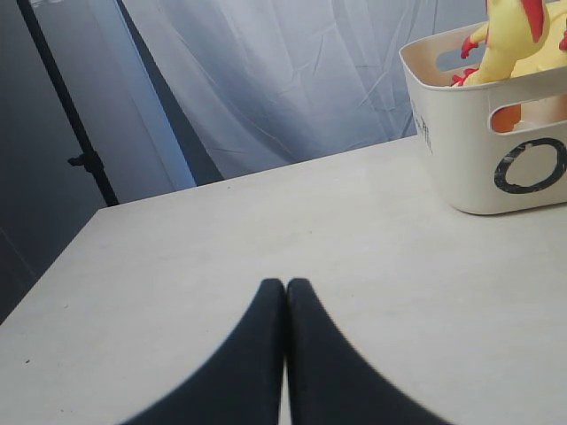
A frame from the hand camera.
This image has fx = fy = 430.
Estimate the distance from the camera to the point at [90, 60]. Answer in a sentence.
The distance between the lens and the point at [90, 60] is 100.6 cm.
The point at [259, 313] — depth? Answer in a sentence.
The distance between the lens and the point at [259, 313] is 9.4 cm.
What's the distance between the point at [145, 255] and the point at [207, 209]? Answer in a sentence.
The point at [145, 255] and the point at [207, 209] are 11.6 cm apart.
How much farther into the scene does the point at [201, 346] lie than the point at [287, 353]? Answer in a sentence.
Depth-wise, the point at [201, 346] exceeds the point at [287, 353] by 30.1 cm.
How far is the point at [145, 255] from where the picture was taken? Answer in a sentence.
The distance between the lens and the point at [145, 255] is 57.8 cm.
What distance separates the point at [207, 209] from the camera? Answer in a sentence.
The z-distance from the camera to the point at [207, 209] is 65.1 cm.
Checking: how far is the point at [177, 278] from my camera right now? Answer in a sentence.
The depth of the point at [177, 278] is 50.9 cm.
